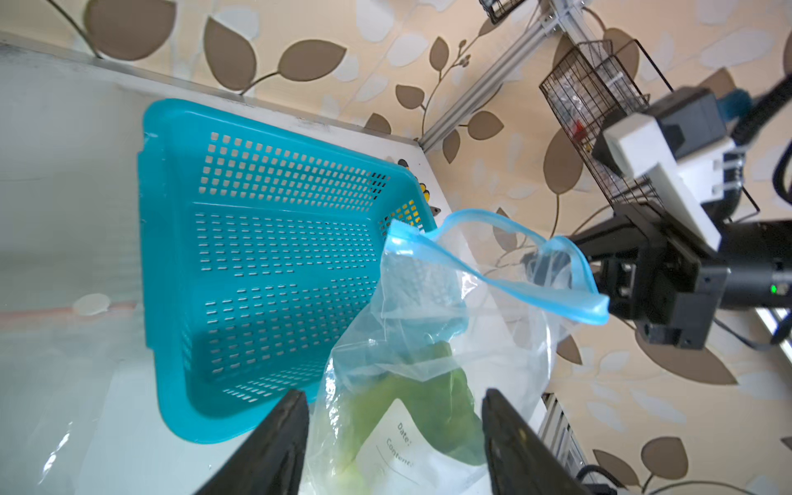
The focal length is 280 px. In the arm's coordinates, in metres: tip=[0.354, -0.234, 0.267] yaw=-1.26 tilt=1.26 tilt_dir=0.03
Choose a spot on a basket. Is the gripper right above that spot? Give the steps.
Basket: pixel (268, 210)
Where the gripper would land: (209, 453)
Error right in the image ~ -0.028 m (measured parallel to the ground, though from here the point appears right of the landing spot)
Error up in the image ~ 0.252 m
Image right, in the arm's axes = (cos(yaw), sin(yaw)) = (cos(-1.26), sin(-1.26)) = (0.306, -0.952)
Image up, in the arm's axes = (-sin(yaw), cos(yaw)) = (0.952, 0.306)
Move = error right * image right + error up * image up = -0.028 * (0.306, -0.952) + 0.252 * (0.952, 0.306) = (0.231, 0.104) m
Target = tip + move = (0.354, -0.234) + (0.231, 0.104) = (0.585, -0.130) m
Length of the move = sqrt(0.231**2 + 0.104**2) = 0.253 m
Lined up (within 0.02 m)? 0.253 >= 0.02, so no
